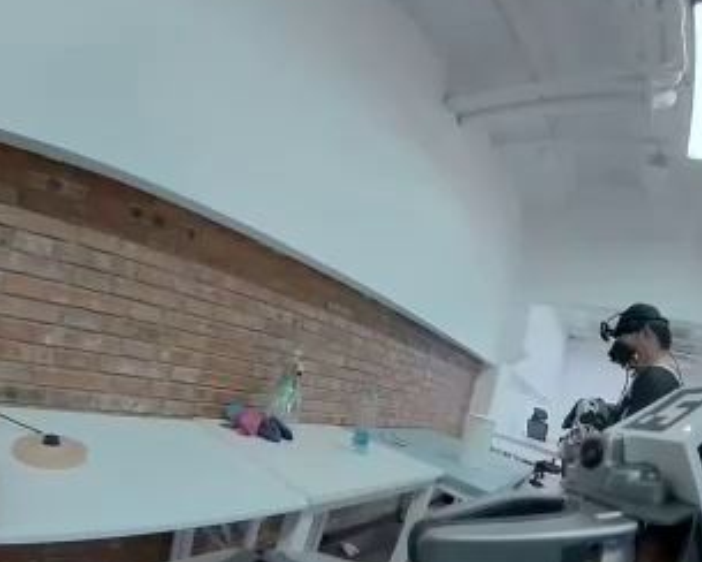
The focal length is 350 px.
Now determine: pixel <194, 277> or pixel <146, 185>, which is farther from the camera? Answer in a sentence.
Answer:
That would be pixel <194, 277>.
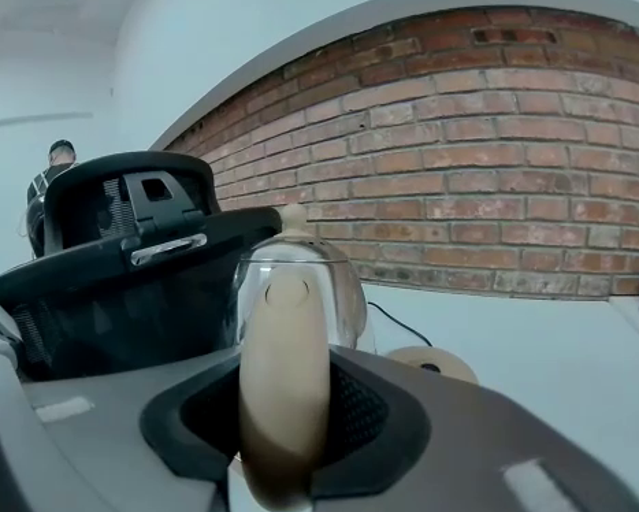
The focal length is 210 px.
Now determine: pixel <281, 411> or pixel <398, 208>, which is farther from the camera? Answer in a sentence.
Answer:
That would be pixel <398, 208>.
